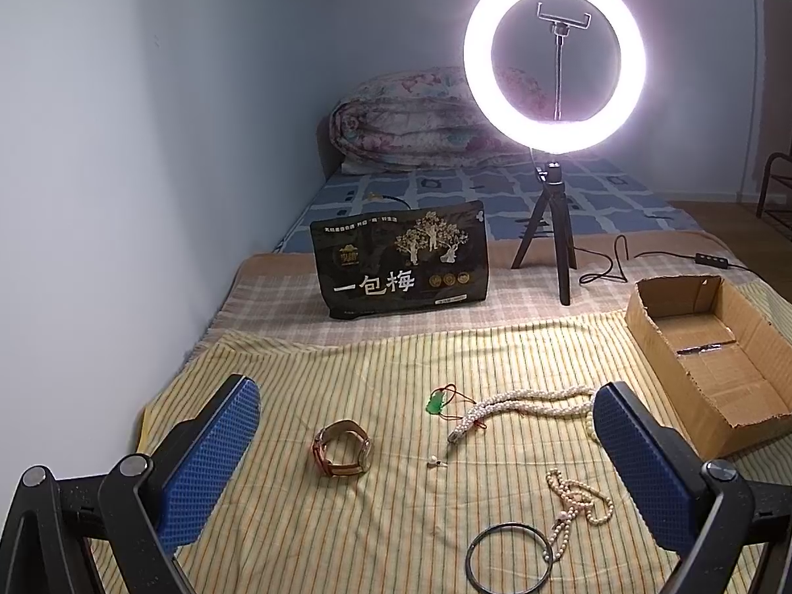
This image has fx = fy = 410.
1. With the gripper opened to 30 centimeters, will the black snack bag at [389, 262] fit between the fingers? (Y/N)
Y.
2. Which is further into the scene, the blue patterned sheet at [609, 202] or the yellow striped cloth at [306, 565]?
blue patterned sheet
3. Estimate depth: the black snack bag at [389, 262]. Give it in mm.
554
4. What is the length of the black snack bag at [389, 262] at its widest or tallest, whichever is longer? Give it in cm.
23.5
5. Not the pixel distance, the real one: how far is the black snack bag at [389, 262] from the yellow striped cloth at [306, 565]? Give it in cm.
39.2
